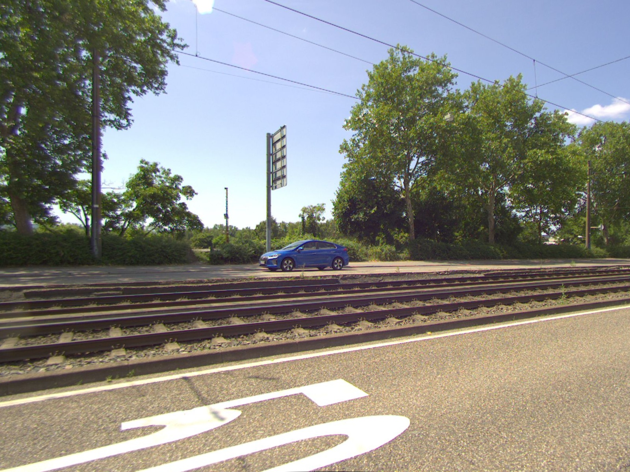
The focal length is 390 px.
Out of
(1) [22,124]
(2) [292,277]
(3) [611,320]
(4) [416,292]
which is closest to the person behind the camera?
(3) [611,320]

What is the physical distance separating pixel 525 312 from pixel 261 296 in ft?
18.4

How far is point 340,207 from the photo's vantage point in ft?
108

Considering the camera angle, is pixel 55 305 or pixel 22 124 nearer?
pixel 55 305

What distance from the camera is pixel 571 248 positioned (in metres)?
42.5

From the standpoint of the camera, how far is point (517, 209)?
41.7 m

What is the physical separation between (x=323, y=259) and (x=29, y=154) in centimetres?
1378

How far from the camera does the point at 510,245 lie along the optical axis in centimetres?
3717

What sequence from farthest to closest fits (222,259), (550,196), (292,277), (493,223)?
1. (550,196)
2. (493,223)
3. (222,259)
4. (292,277)

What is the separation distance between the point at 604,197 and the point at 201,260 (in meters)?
50.6

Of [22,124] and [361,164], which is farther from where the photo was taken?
[361,164]

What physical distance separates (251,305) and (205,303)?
3.04 ft

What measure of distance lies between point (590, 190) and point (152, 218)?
49397mm

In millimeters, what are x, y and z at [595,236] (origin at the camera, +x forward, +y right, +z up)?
(50170, 37782, -11)

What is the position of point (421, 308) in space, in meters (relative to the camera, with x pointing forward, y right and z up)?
(8.08, 2.27, -1.48)

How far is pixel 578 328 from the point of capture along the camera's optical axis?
21.0ft

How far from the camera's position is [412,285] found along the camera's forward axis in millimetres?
11116

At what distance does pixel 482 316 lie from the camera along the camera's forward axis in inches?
274

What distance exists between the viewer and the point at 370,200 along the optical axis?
103ft

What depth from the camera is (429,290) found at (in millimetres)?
10214

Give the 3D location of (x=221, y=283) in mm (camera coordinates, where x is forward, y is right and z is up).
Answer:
(11368, -2699, -1323)

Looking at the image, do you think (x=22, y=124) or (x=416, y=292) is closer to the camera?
(x=416, y=292)

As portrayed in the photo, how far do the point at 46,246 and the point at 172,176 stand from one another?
40.8 feet
